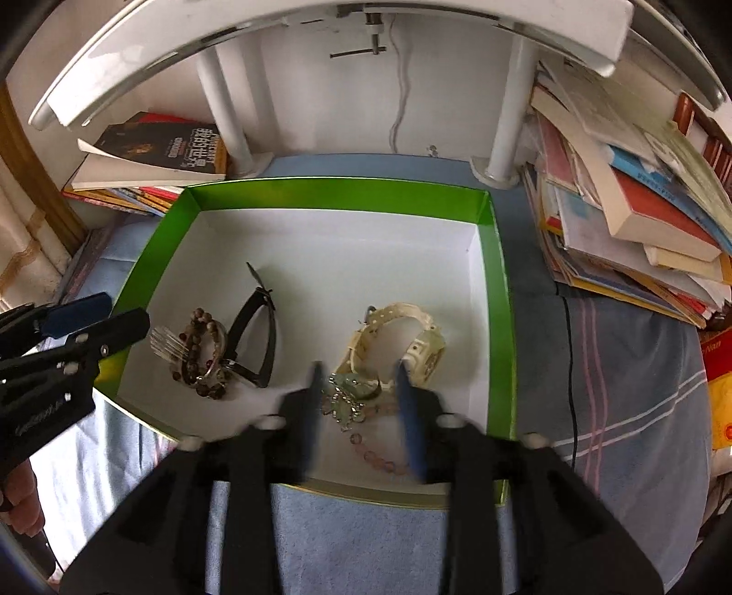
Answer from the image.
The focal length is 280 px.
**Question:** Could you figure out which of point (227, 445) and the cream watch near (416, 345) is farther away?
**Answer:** The cream watch near (416, 345)

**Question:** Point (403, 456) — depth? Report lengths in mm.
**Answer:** 165 millimeters

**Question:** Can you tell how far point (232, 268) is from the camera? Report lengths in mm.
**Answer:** 254 millimeters

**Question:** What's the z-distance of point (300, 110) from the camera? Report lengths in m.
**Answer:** 0.331 meters

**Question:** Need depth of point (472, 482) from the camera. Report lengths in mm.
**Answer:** 51 millimeters

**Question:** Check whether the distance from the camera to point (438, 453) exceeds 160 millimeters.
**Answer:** No

